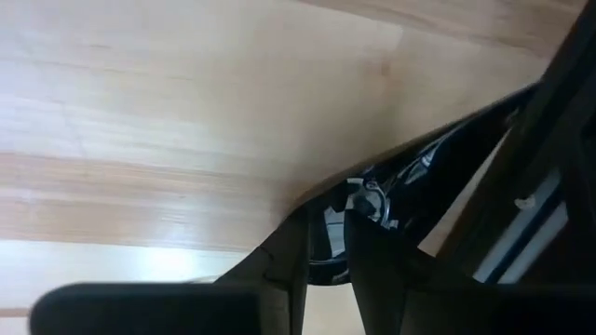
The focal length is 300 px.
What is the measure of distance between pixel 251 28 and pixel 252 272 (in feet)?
0.202

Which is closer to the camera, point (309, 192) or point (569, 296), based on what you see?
point (569, 296)

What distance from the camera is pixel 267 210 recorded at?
11.4 cm

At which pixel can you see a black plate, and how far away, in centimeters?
(438, 153), 10.2 centimeters

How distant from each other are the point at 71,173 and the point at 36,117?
0.064 feet

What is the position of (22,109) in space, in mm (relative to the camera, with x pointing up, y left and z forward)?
(17, 77, 85)

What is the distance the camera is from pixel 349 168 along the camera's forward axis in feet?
0.351

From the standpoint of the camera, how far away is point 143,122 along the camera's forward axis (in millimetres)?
91

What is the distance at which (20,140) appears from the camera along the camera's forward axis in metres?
0.089

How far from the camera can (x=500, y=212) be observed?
0.102 metres

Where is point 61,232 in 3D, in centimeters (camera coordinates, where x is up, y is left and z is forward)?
(-2.2, 8.3, 10.7)

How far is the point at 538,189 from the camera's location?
9.2 centimetres

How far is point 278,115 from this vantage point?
0.095 m

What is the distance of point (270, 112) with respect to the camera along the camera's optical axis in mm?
94

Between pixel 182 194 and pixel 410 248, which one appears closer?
pixel 410 248

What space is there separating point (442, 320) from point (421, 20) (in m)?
0.076

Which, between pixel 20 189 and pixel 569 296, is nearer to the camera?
pixel 569 296
